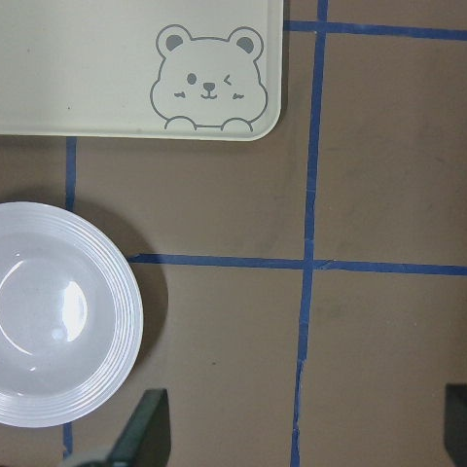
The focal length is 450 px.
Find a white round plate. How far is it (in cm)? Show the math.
Location: (40, 317)
Edge pixels: (50, 205), (50, 425)
Apparent size = 425 − 205 = 220 px
Actual size ≈ 22.3 cm
Depth = focal length × actual size ÷ apparent size = 450 × 22.3 ÷ 220 = 45.6 cm
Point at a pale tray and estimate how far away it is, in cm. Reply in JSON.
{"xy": [75, 79], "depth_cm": 44.5}
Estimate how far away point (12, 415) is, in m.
0.452
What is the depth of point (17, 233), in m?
0.435
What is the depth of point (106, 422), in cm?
48.7
